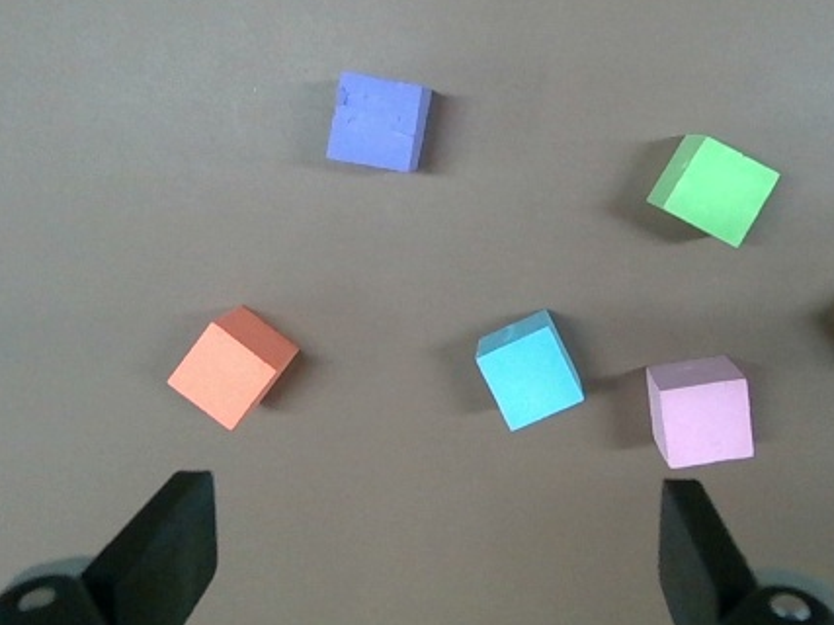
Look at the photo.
(1) Using the camera on the wrist, should the hand be nudged up or down to point right at the green block @ [711, 188]?
Solution: Up
(2) Do we move right or left to line up with the green block @ [711, 188]?
Solution: Right
(3) How far would my fingertips travel in a straight line to get to the light blue block @ [526, 364]? A rough figure will do.
Solution: 0.39 metres
(4) Does reaching the pink block @ [700, 397] mean moving the hand left or right?
Solution: Right
